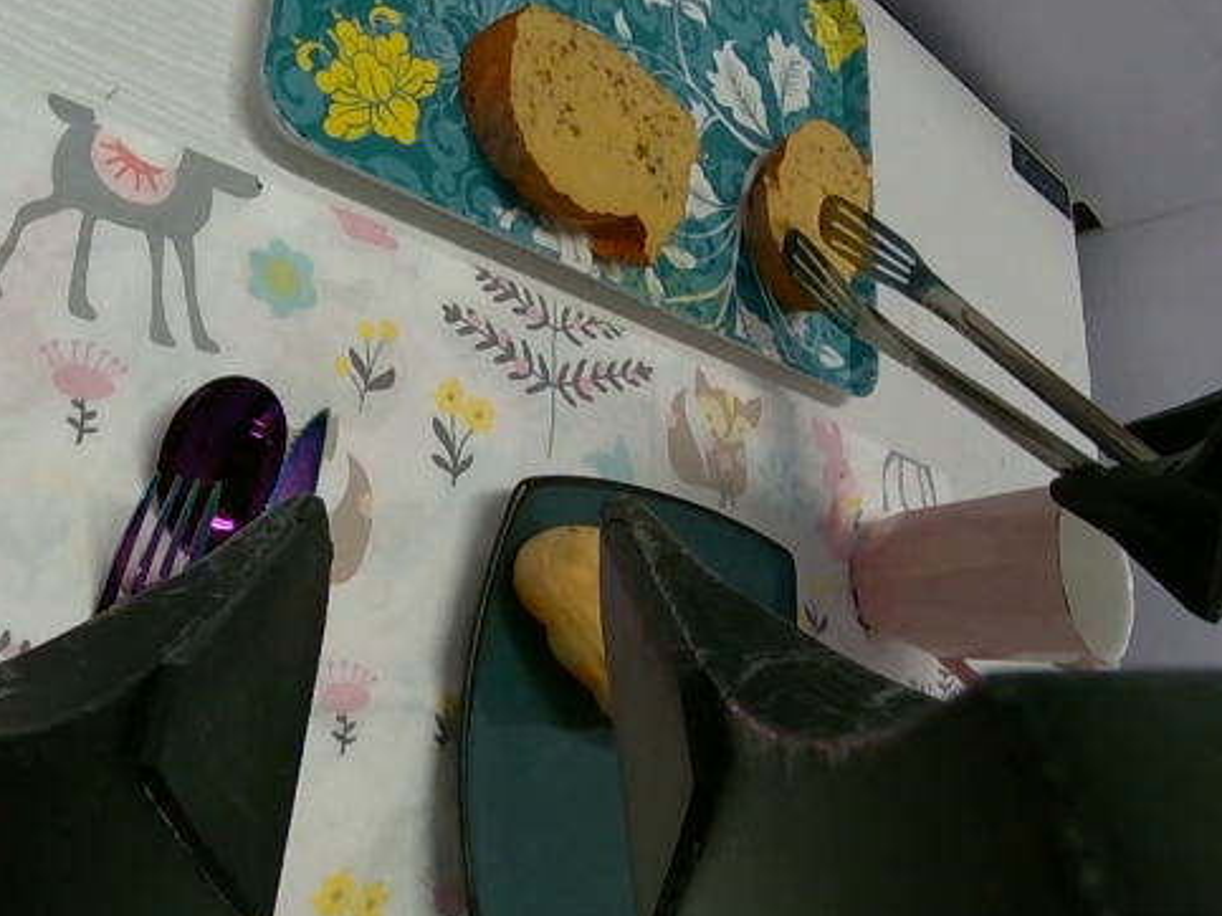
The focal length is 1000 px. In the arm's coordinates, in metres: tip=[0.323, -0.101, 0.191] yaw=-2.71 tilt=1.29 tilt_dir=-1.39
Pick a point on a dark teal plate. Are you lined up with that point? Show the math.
Dark teal plate: at (542, 795)
Spot straight below the gripper: (68, 612)
Error right in the picture ≈ 0.161 m
Error up in the picture ≈ -0.052 m
Picture right, in the arm's axes = (cos(yaw), sin(yaw)) = (cos(-2.71), sin(-2.71)) = (-0.908, -0.418)
Picture up, in the arm's axes = (-sin(yaw), cos(yaw)) = (0.418, -0.908)
Move = error right × picture right + error up × picture up = 0.161 × (-0.908, -0.418) + (-0.052) × (0.418, -0.908) = (-0.168, -0.020) m
New position = tip + move = (0.323, -0.101) + (-0.168, -0.020) = (0.155, -0.121) m
Distance to move = √((-0.168)² + (-0.020)²) = 0.169 m
Lined up (within 0.02 m)? 0.169 ≥ 0.02, so no
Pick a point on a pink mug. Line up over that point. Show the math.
Pink mug: at (1003, 575)
Spot straight below the gripper: (68, 612)
Error right in the picture ≈ 0.376 m
Error up in the picture ≈ 0.037 m
Picture right, in the arm's axes = (cos(yaw), sin(yaw)) = (cos(-2.71), sin(-2.71)) = (-0.908, -0.418)
Picture up, in the arm's axes = (-sin(yaw), cos(yaw)) = (0.418, -0.908)
Move = error right × picture right + error up × picture up = 0.376 × (-0.908, -0.418) + 0.037 × (0.418, -0.908) = (-0.326, -0.191) m
New position = tip + move = (0.323, -0.101) + (-0.326, -0.191) = (-0.003, -0.292) m
Distance to move = √((-0.326)² + (-0.191)²) = 0.378 m
Lined up before moving (within 0.02 m)? 0.378 ≥ 0.02, so no
